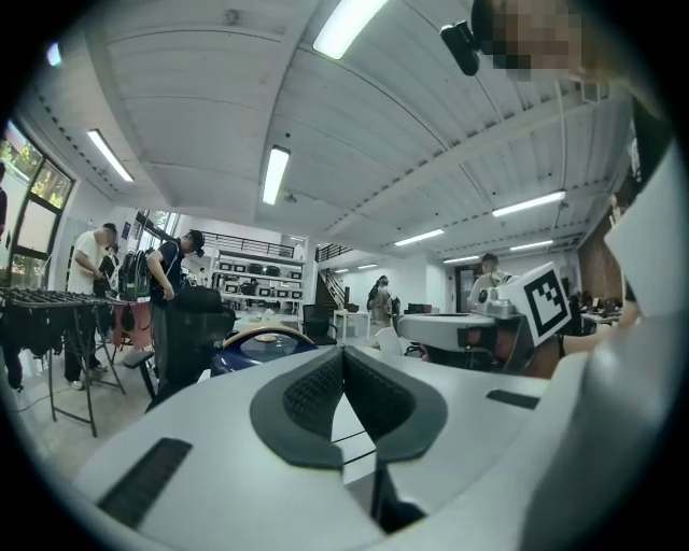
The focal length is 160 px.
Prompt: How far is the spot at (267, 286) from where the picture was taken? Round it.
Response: 302 cm

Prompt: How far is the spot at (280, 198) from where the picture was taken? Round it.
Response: 268 cm

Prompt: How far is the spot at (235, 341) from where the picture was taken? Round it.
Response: 28 cm

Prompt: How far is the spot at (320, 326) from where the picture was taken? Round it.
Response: 263 cm

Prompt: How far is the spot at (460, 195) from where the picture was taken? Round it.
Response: 216 cm

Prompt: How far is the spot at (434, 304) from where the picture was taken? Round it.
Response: 443 cm

